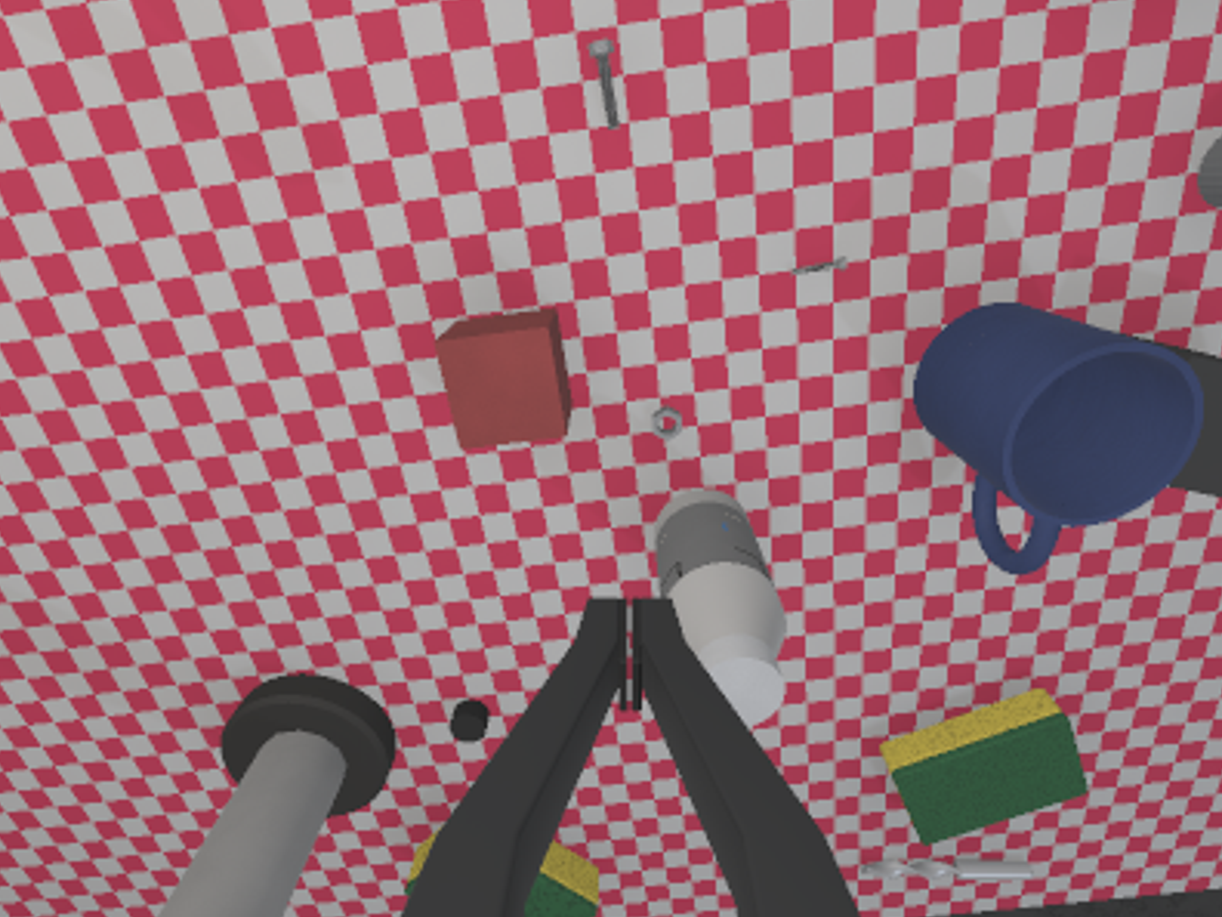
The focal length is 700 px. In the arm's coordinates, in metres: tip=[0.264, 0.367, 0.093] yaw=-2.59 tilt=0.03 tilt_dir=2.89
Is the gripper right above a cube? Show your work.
Cube: pixel (507, 378)
Spot straight below the gripper: (623, 420)
Offset right in the picture ≈ -0.044 m
Offset up in the picture ≈ 0.031 m
Picture right, in the arm's axes = (cos(yaw), sin(yaw)) = (cos(-2.59), sin(-2.59)) = (-0.852, -0.524)
Picture up, in the arm's axes = (-sin(yaw), cos(yaw)) = (0.524, -0.852)
Move = offset right · picture right + offset up · picture up = -0.044 · (-0.852, -0.524) + 0.031 · (0.524, -0.852) = (0.054, -0.003) m
Goal = tip + move = (0.264, 0.367) + (0.054, -0.003) = (0.318, 0.364) m
Length of the move = √(0.054² + (-0.003)²) = 0.054 m
Lined up (within 0.02 m)? 0.054 ≥ 0.02, so no
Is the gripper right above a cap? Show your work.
Cap: pixel (470, 720)
Spot straight below the gripper: (623, 420)
Offset right in the picture ≈ -0.084 m
Offset up in the picture ≈ -0.165 m
Picture right, in the arm's axes = (cos(yaw), sin(yaw)) = (cos(-2.59), sin(-2.59)) = (-0.852, -0.524)
Picture up, in the arm's axes = (-sin(yaw), cos(yaw)) = (0.524, -0.852)
Move = offset right · picture right + offset up · picture up = -0.084 · (-0.852, -0.524) + (-0.165) · (0.524, -0.852) = (-0.015, 0.185) m
Goal = tip + move = (0.264, 0.367) + (-0.015, 0.185) = (0.249, 0.552) m
Length of the move = √((-0.015)² + 0.185²) = 0.186 m
Lined up (within 0.02 m)? 0.186 ≥ 0.02, so no
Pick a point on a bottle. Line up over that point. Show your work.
Bottle: pixel (723, 597)
Spot straight below the gripper: (623, 420)
Offset right in the picture ≈ 0.035 m
Offset up in the picture ≈ -0.038 m
Picture right, in the arm's axes = (cos(yaw), sin(yaw)) = (cos(-2.59), sin(-2.59)) = (-0.852, -0.524)
Picture up, in the arm's axes = (-sin(yaw), cos(yaw)) = (0.524, -0.852)
Move = offset right · picture right + offset up · picture up = 0.035 · (-0.852, -0.524) + (-0.038) · (0.524, -0.852) = (-0.050, 0.014) m
Goal = tip + move = (0.264, 0.367) + (-0.050, 0.014) = (0.214, 0.381) m
Length of the move = √((-0.050)² + 0.014²) = 0.052 m
Already lined up (within 0.02 m)? 0.052 ≥ 0.02, so no
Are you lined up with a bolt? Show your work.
Bolt: pixel (606, 78)
Spot straight below the gripper: (623, 420)
Offset right in the picture ≈ -0.005 m
Offset up in the picture ≈ 0.132 m
Picture right, in the arm's axes = (cos(yaw), sin(yaw)) = (cos(-2.59), sin(-2.59)) = (-0.852, -0.524)
Picture up, in the arm's axes = (-sin(yaw), cos(yaw)) = (0.524, -0.852)
Move = offset right · picture right + offset up · picture up = -0.005 · (-0.852, -0.524) + 0.132 · (0.524, -0.852) = (0.073, -0.110) m
Goal = tip + move = (0.264, 0.367) + (0.073, -0.110) = (0.337, 0.257) m
Length of the move = √(0.073² + (-0.110)²) = 0.132 m
Lined up (within 0.02 m)? 0.132 ≥ 0.02, so no
